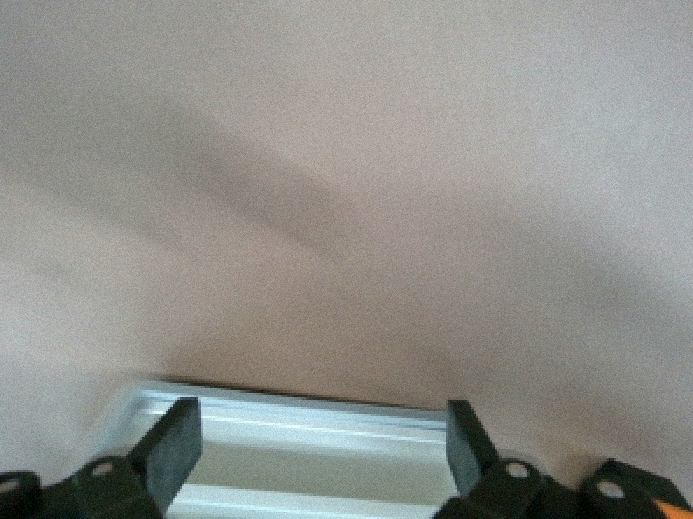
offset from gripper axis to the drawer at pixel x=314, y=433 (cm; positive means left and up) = 2, -9
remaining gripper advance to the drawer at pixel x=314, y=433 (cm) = 16
